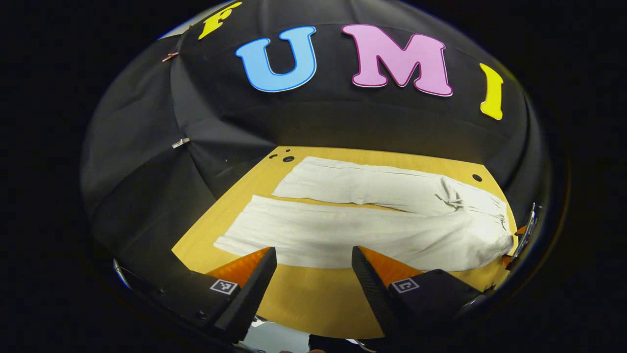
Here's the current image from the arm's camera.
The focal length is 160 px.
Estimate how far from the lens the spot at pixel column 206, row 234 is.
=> Roughly 36.9 centimeters
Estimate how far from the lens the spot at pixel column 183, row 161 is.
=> Roughly 64.5 centimeters
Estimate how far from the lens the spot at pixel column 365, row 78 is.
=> Roughly 37.7 centimeters
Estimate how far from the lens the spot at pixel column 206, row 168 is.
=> Roughly 74.0 centimeters
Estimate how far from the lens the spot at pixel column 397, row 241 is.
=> Roughly 28.1 centimeters
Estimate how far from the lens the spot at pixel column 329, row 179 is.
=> Roughly 52.1 centimeters
